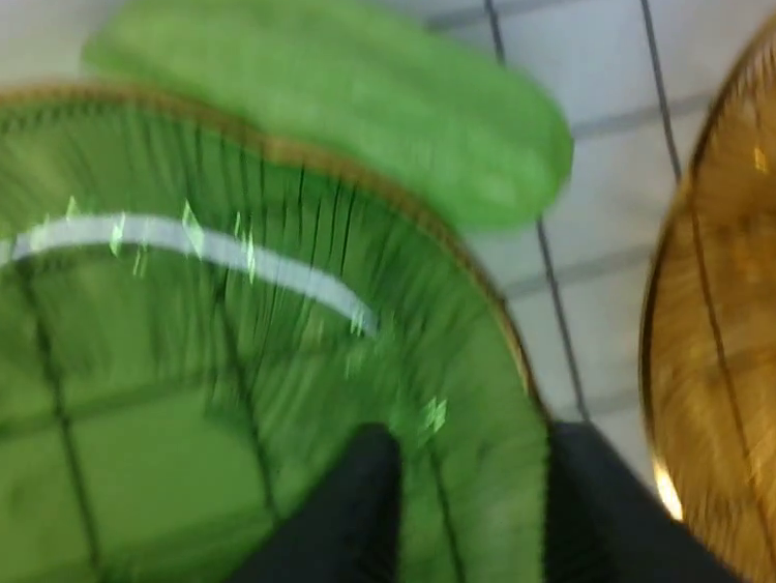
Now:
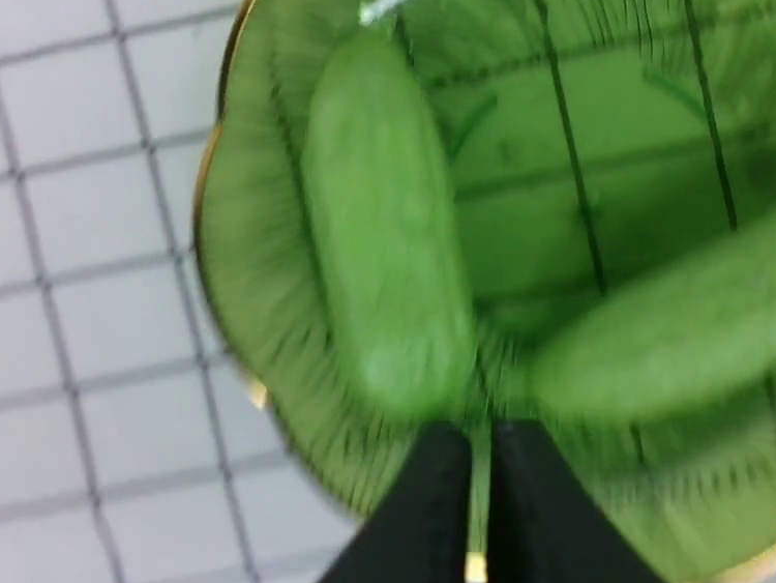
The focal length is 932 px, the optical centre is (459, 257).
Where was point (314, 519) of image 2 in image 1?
out of view
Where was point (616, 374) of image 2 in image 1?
out of view
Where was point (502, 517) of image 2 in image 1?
on the gripper
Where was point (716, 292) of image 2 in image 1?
out of view
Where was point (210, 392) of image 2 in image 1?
out of view
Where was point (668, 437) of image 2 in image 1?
out of view
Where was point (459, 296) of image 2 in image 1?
out of view
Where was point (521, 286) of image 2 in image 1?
out of view
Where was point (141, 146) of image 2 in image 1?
out of view
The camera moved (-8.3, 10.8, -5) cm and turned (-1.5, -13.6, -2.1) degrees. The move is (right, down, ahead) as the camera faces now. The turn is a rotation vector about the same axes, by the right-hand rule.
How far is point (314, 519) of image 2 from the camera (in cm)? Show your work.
In image 1: out of view, so can't triangulate
Depth by eye: about 32.9 cm
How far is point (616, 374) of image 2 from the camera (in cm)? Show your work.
In image 1: out of view, so can't triangulate
Depth by eye: about 28.8 cm
